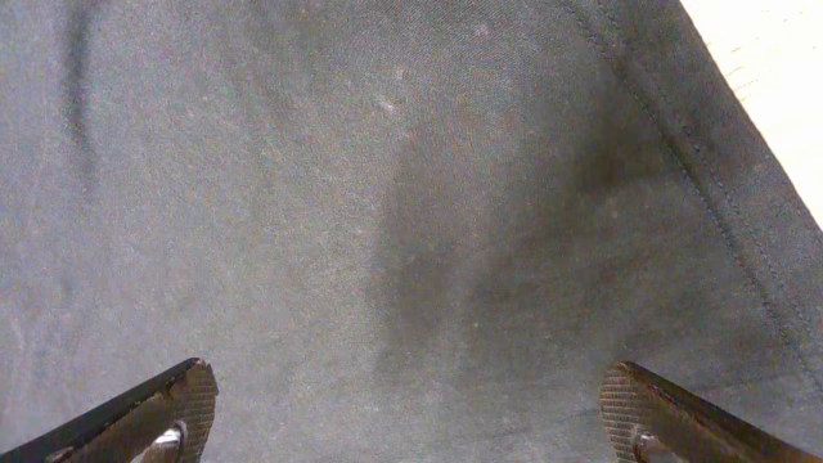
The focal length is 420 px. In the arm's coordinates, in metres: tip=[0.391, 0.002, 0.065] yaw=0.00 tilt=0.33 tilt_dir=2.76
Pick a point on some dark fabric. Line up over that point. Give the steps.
Dark fabric: pixel (416, 205)
Going straight down, the gripper lands at: (465, 265)
Offset right in the image ≈ -0.021 m
Offset up in the image ≈ 0.023 m
Image right, in the arm's axes = (cos(yaw), sin(yaw)) = (cos(0.00), sin(0.00)) = (1.000, 0.000)
Image up, in the arm's axes = (-sin(yaw), cos(yaw)) = (0.000, 1.000)
Move = offset right · image right + offset up · image up = -0.021 · (1.000, 0.000) + 0.023 · (0.000, 1.000) = (-0.021, 0.023) m
New position = tip + move = (0.391, 0.002) + (-0.021, 0.023) = (0.370, 0.025) m
Length of the move = √((-0.021)² + 0.023²) = 0.031 m
Already lined up (within 0.02 m)? 0.031 ≥ 0.02, so no
